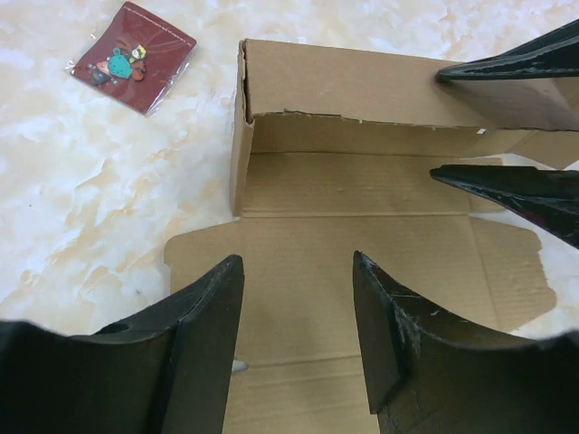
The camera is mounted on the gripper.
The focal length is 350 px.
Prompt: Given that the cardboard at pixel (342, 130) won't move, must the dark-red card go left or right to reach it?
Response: right

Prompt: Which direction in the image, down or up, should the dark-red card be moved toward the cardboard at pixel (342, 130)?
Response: down

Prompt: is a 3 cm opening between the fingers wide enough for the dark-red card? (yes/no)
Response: No.

